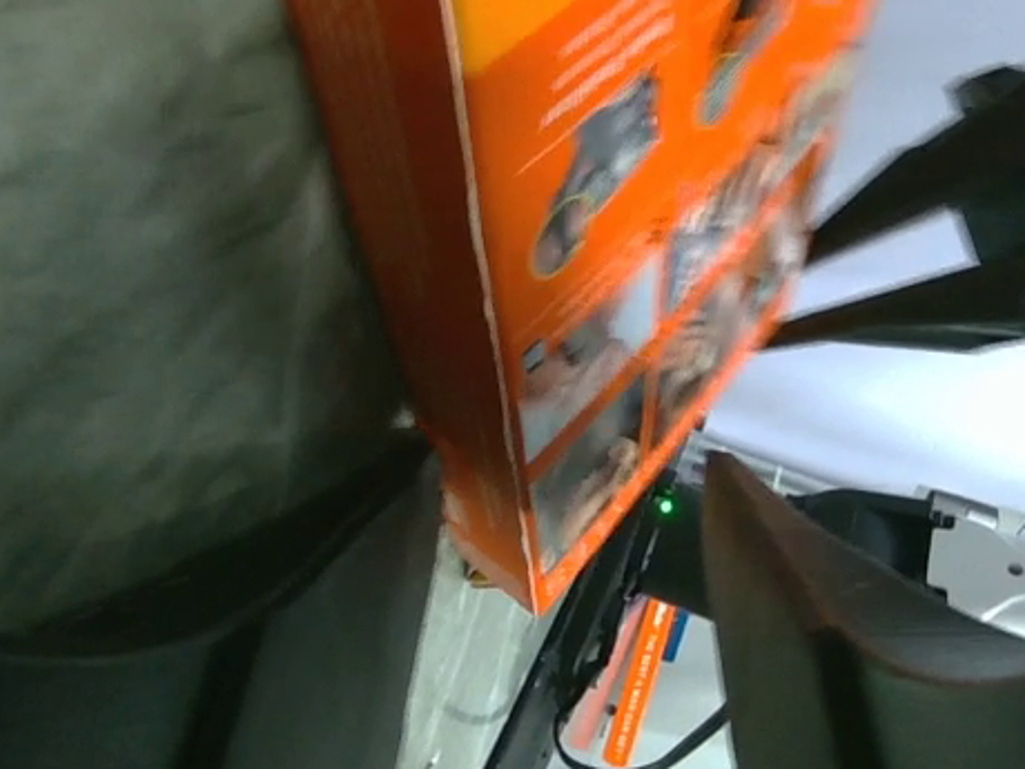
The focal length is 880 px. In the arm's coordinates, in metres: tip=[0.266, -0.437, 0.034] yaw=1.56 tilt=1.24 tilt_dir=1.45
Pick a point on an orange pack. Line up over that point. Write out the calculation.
Orange pack: at (578, 32)
Spot straight below the gripper: (568, 465)
Gap right in the image ~ 0.005 m
Gap up in the image ~ 0.082 m
Image right, in the arm's axes = (cos(yaw), sin(yaw)) = (cos(1.56), sin(1.56)) = (0.011, 1.000)
Image up, in the arm's axes = (-sin(yaw), cos(yaw)) = (-1.000, 0.011)
Move = gap right * image right + gap up * image up = 0.005 * (0.011, 1.000) + 0.082 * (-1.000, 0.011) = (-0.082, 0.006) m
Goal = tip + move = (0.266, -0.437) + (-0.082, 0.006) = (0.184, -0.431) m
Distance to move = sqrt((-0.082)**2 + 0.006**2) = 0.082 m
Lined up already (within 0.02 m)? 0.082 >= 0.02, so no
